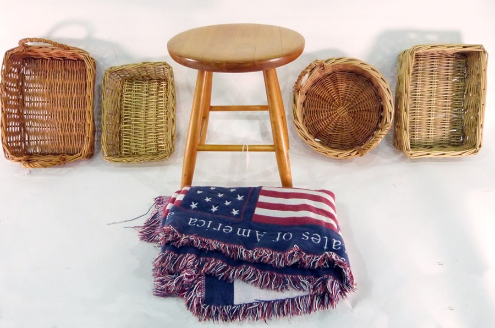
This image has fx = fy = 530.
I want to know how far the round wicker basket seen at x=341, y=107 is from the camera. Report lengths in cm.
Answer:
159.3 centimetres.
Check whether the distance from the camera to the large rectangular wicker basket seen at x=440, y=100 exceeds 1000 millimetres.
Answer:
Yes.
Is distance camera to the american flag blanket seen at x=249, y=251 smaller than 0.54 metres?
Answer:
No.
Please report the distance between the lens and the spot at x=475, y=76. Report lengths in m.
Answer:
1.529 metres.
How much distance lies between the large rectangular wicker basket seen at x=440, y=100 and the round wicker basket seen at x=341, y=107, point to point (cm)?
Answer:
29.2 centimetres.
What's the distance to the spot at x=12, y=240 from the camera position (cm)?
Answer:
131.8 centimetres.
